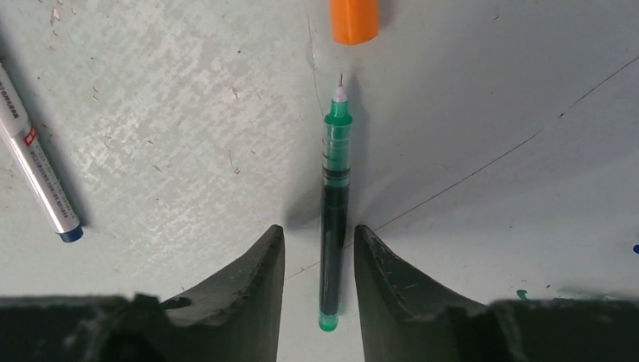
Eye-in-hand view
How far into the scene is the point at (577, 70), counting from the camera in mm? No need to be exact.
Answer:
104
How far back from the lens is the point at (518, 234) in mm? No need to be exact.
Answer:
139
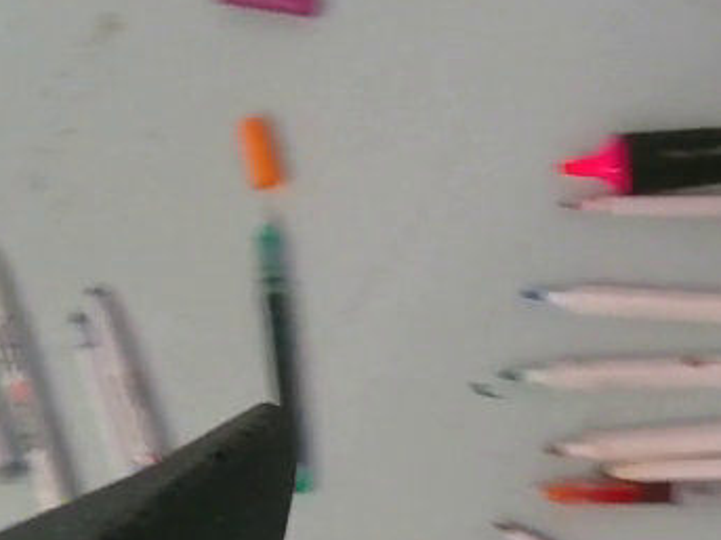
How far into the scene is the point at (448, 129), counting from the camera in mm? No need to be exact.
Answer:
415
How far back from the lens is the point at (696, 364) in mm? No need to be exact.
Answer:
370
